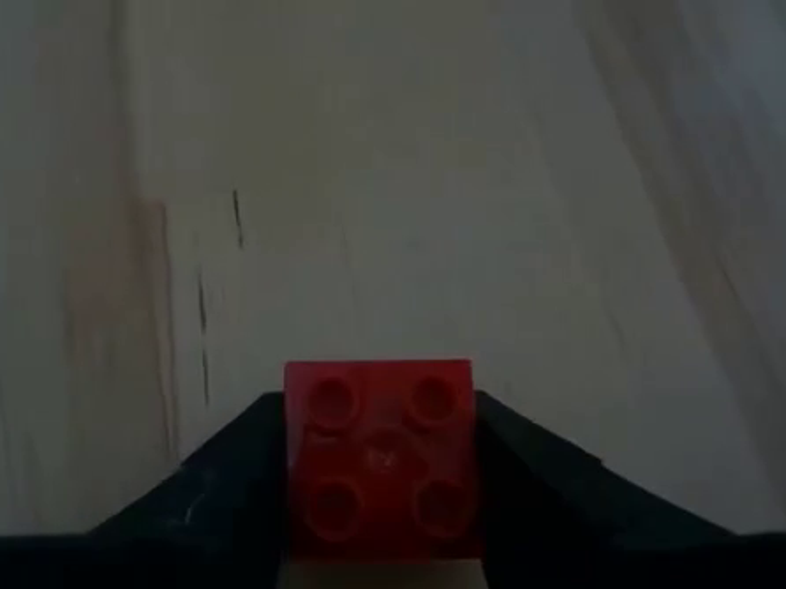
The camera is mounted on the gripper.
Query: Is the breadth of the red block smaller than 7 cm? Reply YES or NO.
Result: YES.
